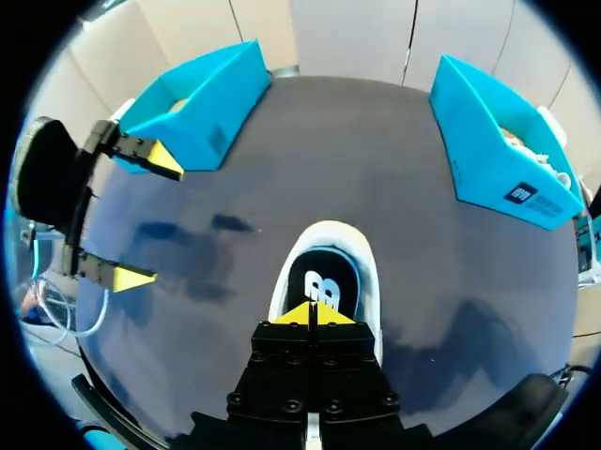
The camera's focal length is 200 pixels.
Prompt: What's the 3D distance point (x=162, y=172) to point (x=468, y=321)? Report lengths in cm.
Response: 40

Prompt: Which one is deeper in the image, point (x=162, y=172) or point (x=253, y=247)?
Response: point (x=253, y=247)

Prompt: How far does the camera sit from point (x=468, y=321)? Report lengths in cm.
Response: 20

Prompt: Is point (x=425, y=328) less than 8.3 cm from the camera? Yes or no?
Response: no

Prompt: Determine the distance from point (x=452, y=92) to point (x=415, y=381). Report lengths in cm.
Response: 47

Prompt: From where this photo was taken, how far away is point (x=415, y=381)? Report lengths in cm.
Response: 18

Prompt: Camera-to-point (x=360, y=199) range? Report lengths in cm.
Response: 27

